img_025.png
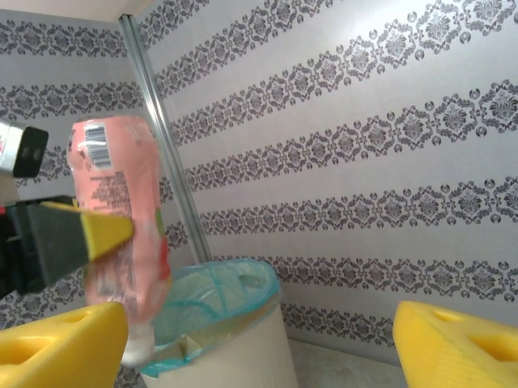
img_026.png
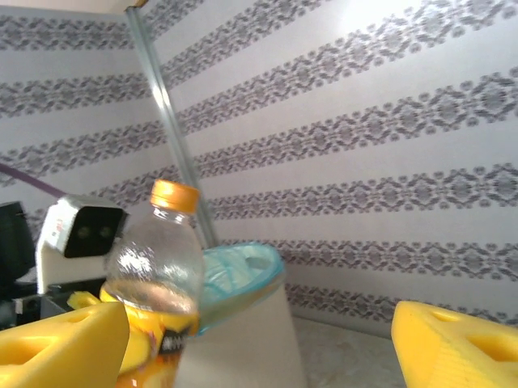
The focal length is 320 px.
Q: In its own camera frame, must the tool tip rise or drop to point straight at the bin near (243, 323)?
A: down
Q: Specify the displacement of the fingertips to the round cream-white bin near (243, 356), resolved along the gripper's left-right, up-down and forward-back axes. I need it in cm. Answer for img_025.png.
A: 2.2 cm left, then 31.6 cm down, then 22.9 cm forward
